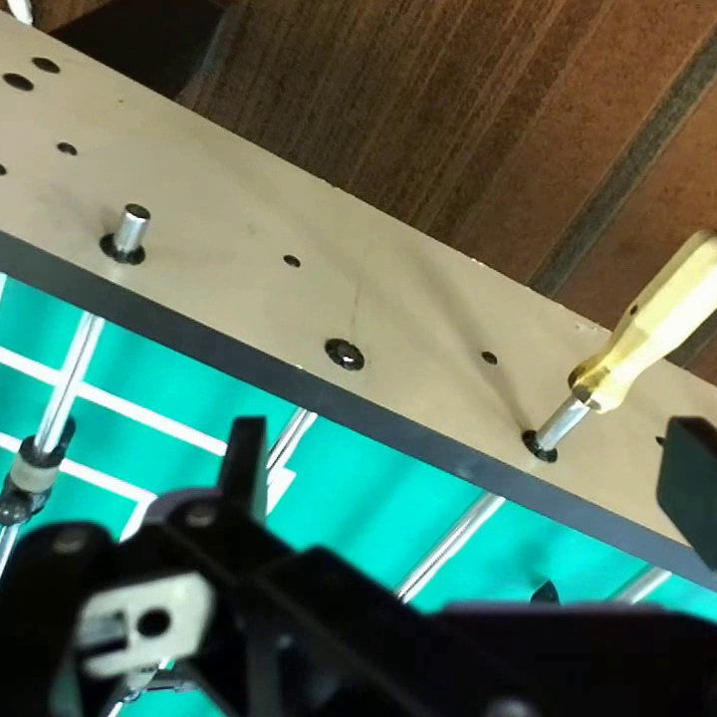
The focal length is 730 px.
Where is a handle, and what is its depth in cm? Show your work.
Position in the image: (706, 270)
Opposite edges: (635, 299), (680, 343)
Size in the image = sqrt((680 - 635)^2 + (343 - 299)^2) = 63 px
True size: about 3.5 cm
Depth = focal length * true size / size in the image = 730 * 3.5 / 63 = 40.6 cm
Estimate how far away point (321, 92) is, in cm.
116.8
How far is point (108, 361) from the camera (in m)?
0.554
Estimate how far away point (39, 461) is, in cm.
50.9
